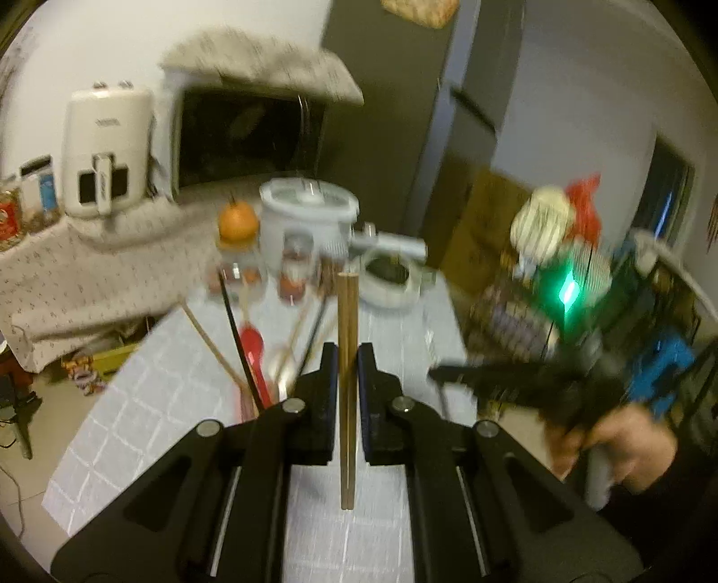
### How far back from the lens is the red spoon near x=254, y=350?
The estimated depth of the red spoon near x=254, y=350 from the camera is 28 centimeters.

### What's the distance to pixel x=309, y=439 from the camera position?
In camera coordinates, pixel x=309, y=439 has a depth of 7 centimeters.

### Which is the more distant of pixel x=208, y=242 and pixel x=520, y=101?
As for pixel x=208, y=242 and pixel x=520, y=101, the farther away is pixel x=520, y=101.

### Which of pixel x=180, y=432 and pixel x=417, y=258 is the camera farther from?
Looking at pixel x=180, y=432 and pixel x=417, y=258, the one further back is pixel x=417, y=258.

